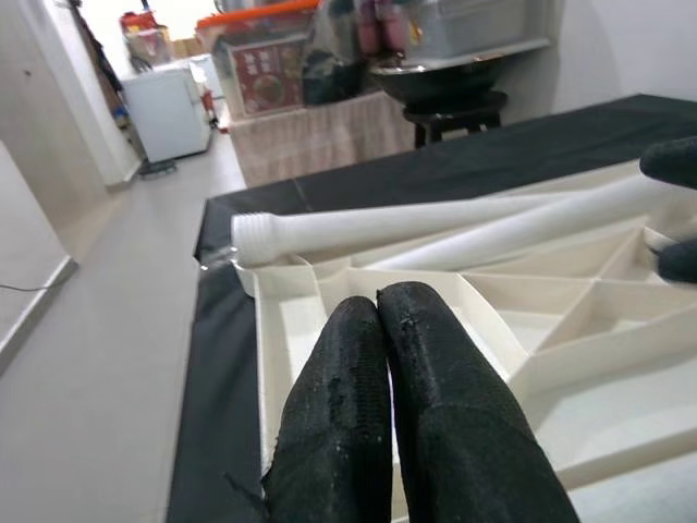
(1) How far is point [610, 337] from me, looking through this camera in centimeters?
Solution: 28.0 cm
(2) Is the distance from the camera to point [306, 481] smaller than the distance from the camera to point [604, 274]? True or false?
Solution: true
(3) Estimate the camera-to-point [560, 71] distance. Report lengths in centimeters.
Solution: 104.5 cm
